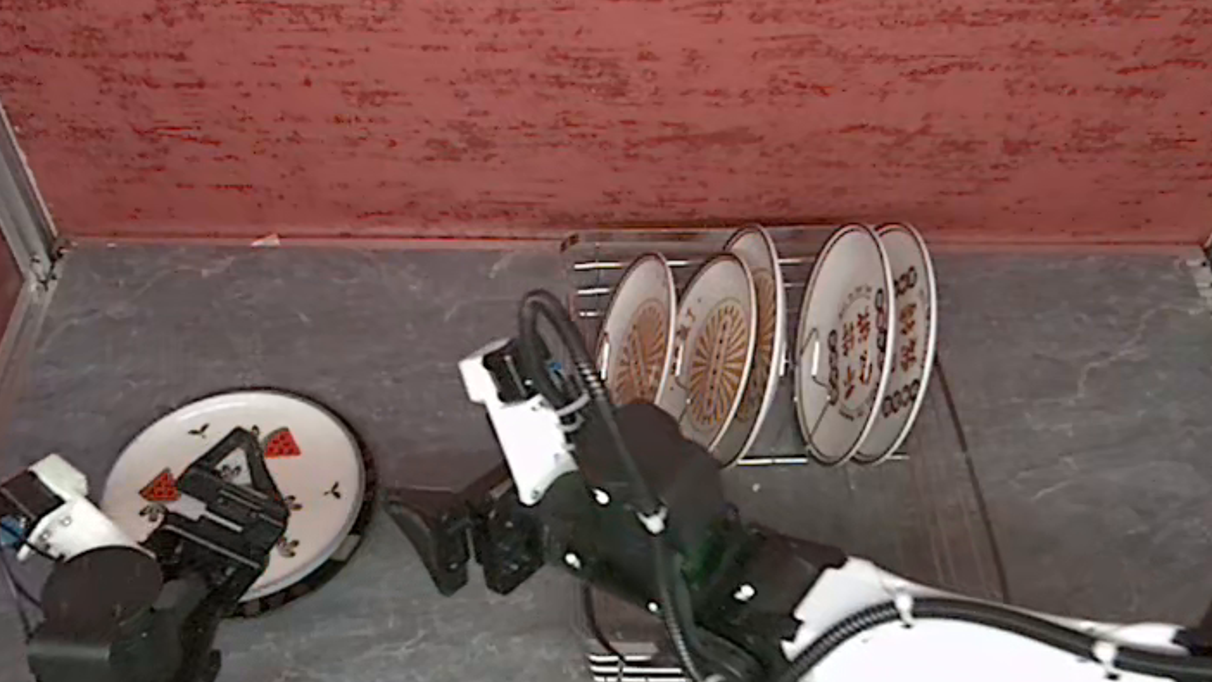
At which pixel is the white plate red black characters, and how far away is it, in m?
(846, 347), 1.058 m
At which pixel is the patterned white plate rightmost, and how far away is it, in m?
(914, 304), 1.012 m
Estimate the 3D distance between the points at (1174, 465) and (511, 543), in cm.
66.4
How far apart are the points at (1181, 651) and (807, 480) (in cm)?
55.6
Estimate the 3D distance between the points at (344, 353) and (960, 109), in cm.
61.4
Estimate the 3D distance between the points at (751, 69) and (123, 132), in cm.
59.1
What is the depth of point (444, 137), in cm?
117.6
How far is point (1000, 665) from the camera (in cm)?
53.7
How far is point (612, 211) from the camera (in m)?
1.26
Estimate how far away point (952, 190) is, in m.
1.23
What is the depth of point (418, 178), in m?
1.21
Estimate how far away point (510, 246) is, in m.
1.27
